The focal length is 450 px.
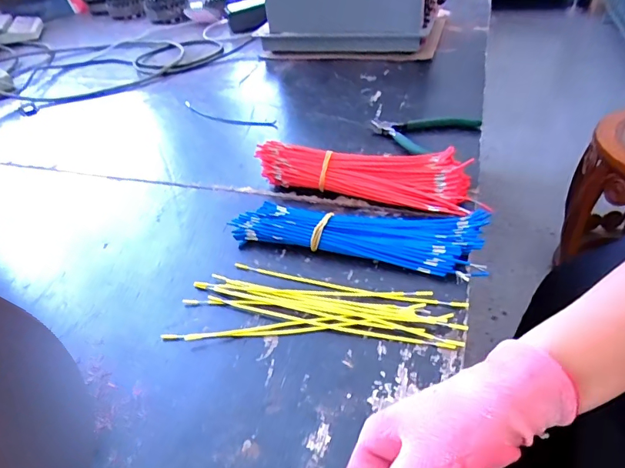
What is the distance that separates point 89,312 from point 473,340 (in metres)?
0.824

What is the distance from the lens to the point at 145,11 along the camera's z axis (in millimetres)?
1208

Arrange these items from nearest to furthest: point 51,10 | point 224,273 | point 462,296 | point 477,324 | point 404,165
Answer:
point 462,296 < point 224,273 < point 404,165 < point 477,324 < point 51,10

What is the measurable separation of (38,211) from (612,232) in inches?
49.25

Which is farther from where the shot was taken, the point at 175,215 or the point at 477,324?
the point at 477,324

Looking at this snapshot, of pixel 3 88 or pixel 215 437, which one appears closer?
pixel 215 437

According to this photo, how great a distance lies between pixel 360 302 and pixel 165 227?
262 mm

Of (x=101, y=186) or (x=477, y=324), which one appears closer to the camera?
(x=101, y=186)

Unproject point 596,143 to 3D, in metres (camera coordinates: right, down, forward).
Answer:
(0.567, -0.180, 0.895)

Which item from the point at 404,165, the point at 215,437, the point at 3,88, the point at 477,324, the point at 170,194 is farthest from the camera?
the point at 477,324

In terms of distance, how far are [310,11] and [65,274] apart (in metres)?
1.026

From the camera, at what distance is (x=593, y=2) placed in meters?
2.123

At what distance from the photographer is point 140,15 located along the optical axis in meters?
1.223

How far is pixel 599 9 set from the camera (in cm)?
211.5

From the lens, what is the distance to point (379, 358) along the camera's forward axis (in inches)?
14.68

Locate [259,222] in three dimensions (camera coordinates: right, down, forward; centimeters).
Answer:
(-5.8, -1.2, 48.8)

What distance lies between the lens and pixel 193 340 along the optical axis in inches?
15.94

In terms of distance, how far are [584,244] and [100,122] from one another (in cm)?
115.8

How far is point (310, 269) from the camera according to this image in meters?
0.457

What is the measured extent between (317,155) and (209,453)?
34.6 cm

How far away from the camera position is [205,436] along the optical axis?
0.337 m

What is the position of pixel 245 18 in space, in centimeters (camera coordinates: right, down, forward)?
(-15.3, -48.7, 101.8)

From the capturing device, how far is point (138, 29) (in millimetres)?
1182
